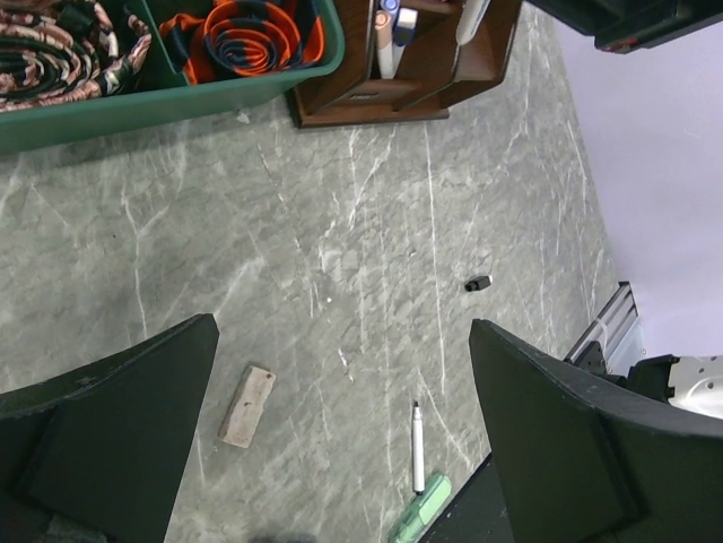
L/R offset to the organiser at (164, 96)	Left: 9.3 centimetres
gripper advance to level with the white pen at (418, 440)	6.7 centimetres
the white pen at (418, 440) L/R	Right
the organiser at (164, 96) camera distance	21.9 centimetres
